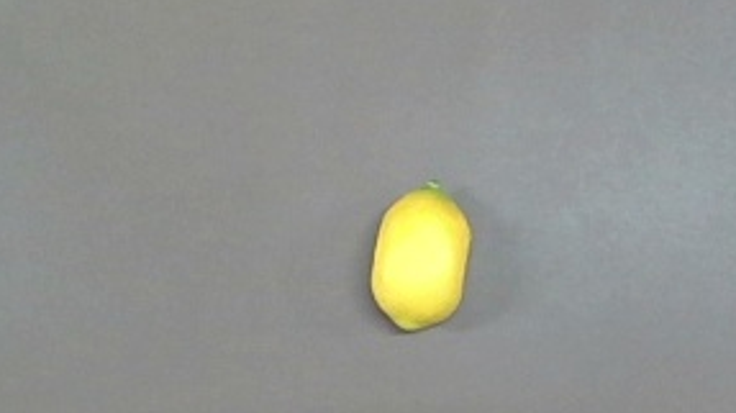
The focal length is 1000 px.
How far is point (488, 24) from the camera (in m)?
0.636
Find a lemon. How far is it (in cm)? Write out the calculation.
Pixel: (421, 244)
Opposite edges: (410, 330), (432, 183)
Span in the image = √((432 − 410)² + (330 − 183)²) = 149 px
Real span ≈ 9.0 cm
Distance = focal length × real span ÷ span in the image = 1000 × 9.0 ÷ 149 = 60.4 cm
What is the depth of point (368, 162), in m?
0.644
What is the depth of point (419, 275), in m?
0.587
